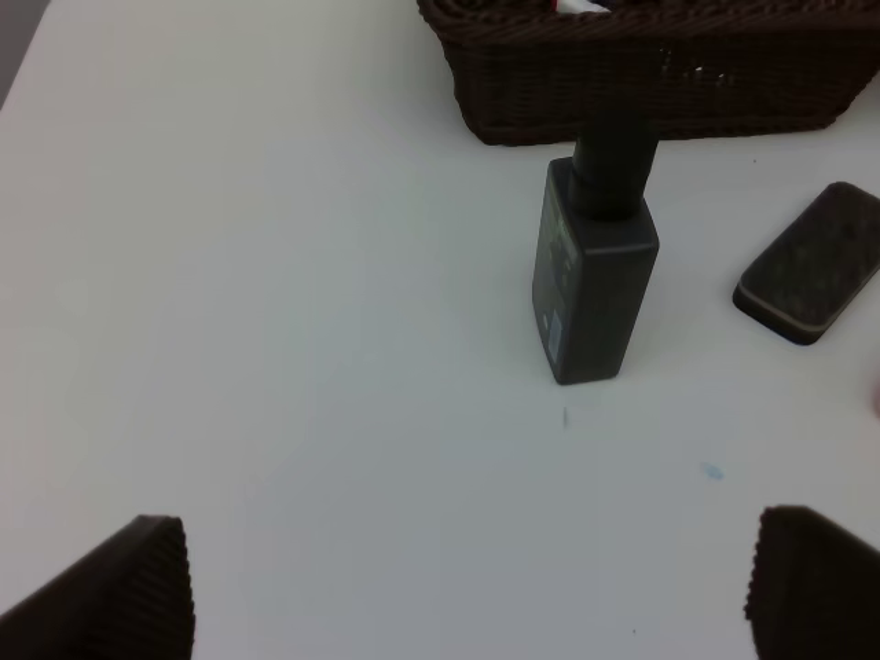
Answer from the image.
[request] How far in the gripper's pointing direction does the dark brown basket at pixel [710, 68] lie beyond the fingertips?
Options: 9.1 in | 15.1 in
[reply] 15.1 in
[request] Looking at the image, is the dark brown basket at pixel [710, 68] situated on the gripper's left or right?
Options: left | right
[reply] right
